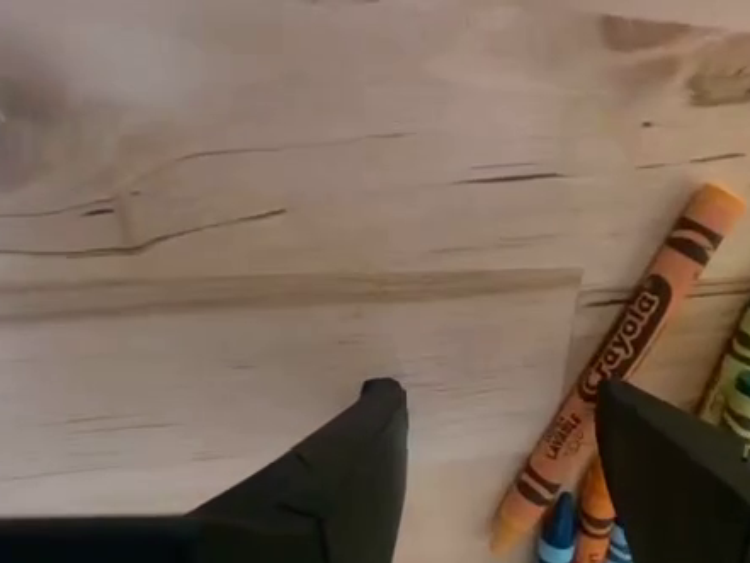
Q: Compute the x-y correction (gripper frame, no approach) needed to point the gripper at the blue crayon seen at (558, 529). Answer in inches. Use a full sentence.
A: To center the blue crayon seen at (558, 529) on the tool axis, the gripper moves 0.5 in right and 1.5 in down.
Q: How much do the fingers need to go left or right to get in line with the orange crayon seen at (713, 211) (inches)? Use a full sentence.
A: In the left-right direction, the orange crayon seen at (713, 211) is displaced from the claw by 1.6 in right.
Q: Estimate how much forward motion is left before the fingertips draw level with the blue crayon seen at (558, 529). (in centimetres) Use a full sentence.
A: Counting only the direction the gripper points, the blue crayon seen at (558, 529) is ahead of the jaw tips by 0.8 cm.
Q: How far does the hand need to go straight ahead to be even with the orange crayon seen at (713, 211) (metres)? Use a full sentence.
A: The approach depth from the fingertips to the orange crayon seen at (713, 211) is about 0.012 m.
